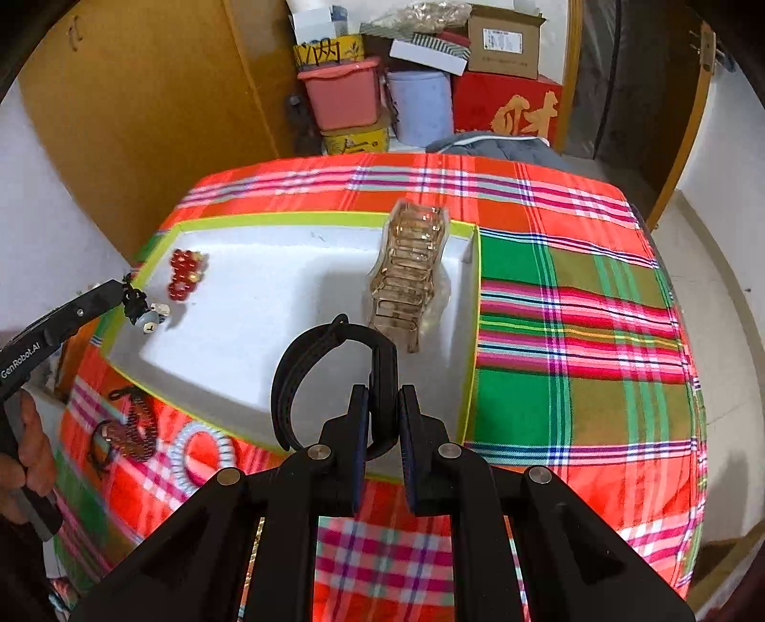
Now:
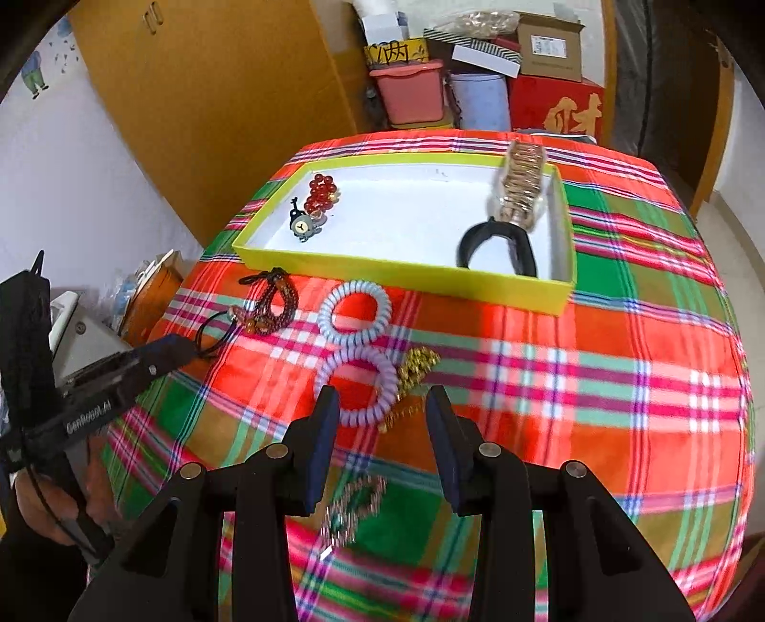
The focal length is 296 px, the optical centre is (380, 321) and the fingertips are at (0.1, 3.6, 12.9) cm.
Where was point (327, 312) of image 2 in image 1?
[181, 450]
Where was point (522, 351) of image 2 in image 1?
[381, 535]
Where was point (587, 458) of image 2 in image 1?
out of view
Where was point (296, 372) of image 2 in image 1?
[166, 511]
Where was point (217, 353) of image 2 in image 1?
[108, 468]
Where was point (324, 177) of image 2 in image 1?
[184, 253]
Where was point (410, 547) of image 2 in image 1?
out of view
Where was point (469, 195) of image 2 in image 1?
[351, 267]
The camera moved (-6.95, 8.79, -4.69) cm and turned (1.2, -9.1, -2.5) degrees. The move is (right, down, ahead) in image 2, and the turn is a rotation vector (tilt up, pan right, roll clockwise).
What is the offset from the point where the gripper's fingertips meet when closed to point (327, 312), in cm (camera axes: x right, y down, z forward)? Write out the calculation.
In image 1: (181, 450)
Lens distortion: too large to triangulate
Depth ≈ 20.6 cm
Right of the camera = (x - centre x) · depth / focal length = (327 - 380) · 20.6 / 296 = -3.7 cm
Down from the camera = (y - centre y) · depth / focal length = (312 - 321) · 20.6 / 296 = -0.6 cm
From the fingertips = (right, down, depth) - fingertips = (-3.7, -0.6, 20.6) - (0.1, 3.6, 12.9) = (-3.8, -4.2, 7.7) cm
Between the fingers? no
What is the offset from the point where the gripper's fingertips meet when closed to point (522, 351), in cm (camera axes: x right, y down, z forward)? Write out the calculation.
In image 1: (381, 535)
Lens distortion: too large to triangulate
Depth ≈ 16.0 cm
Right of the camera ≈ 8.4 cm
Down from the camera ≈ 1.8 cm
From the fingertips = (right, down, depth) - fingertips = (8.4, 1.8, 16.0) - (0.1, 3.6, 12.9) = (8.3, -1.8, 3.1) cm
Between the fingers? no
